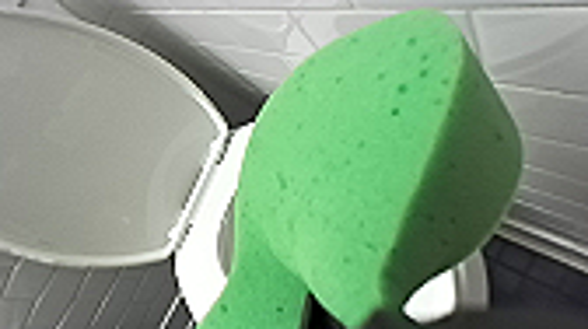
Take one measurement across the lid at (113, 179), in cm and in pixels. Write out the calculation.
Physical span ≈ 36.6 cm
Opposite edges: (113, 36), (113, 264)
Apparent span = 264 − 36 = 228 px
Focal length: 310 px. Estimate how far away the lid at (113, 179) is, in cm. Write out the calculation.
Depth = focal length × physical span ÷ apparent span = 310 × 36.6 ÷ 228 = 49.8 cm
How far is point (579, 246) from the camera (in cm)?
54.2
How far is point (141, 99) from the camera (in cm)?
50.8
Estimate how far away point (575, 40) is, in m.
0.213
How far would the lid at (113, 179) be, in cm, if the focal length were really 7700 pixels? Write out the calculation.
Depth = focal length × physical span ÷ apparent span = 7700 × 36.6 ÷ 228 = 1236.1 cm
